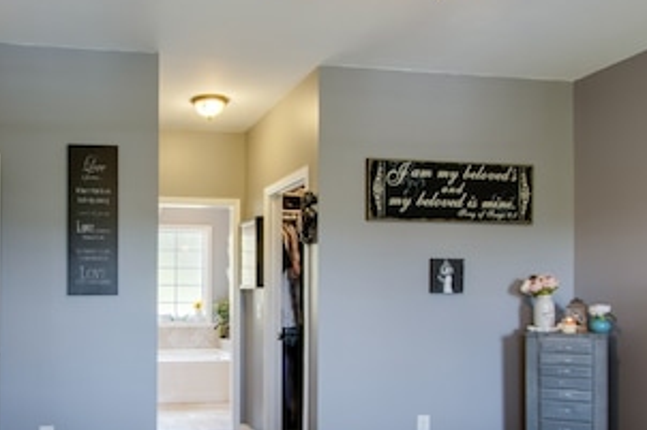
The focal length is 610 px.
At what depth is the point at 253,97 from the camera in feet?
14.9

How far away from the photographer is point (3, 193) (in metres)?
3.16

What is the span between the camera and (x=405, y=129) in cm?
412

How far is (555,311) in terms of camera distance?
14.1 ft

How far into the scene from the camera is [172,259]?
741 centimetres

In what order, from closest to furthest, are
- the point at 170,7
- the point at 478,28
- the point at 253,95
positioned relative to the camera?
the point at 170,7, the point at 478,28, the point at 253,95

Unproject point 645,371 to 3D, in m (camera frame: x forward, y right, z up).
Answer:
(3.89, 1.77, -0.92)

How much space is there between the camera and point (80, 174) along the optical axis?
3295mm

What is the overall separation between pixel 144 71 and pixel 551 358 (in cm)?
288

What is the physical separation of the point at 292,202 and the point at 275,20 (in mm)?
1954

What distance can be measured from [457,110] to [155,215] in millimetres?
2045

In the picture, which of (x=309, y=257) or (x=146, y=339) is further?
(x=309, y=257)

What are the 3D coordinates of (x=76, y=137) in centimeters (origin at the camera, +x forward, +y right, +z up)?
(333, -140, 44)

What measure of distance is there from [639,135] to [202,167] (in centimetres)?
305

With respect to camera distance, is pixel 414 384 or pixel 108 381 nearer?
pixel 108 381

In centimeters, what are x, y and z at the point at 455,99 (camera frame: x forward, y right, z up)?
(428, 77, 70)

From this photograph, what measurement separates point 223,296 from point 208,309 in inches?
9.7

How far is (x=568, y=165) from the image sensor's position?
177 inches

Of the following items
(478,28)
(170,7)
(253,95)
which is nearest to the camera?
(170,7)

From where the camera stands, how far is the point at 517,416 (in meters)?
4.14

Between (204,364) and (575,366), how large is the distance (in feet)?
12.1

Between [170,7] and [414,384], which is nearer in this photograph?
[170,7]

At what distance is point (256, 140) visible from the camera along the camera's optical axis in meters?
5.16
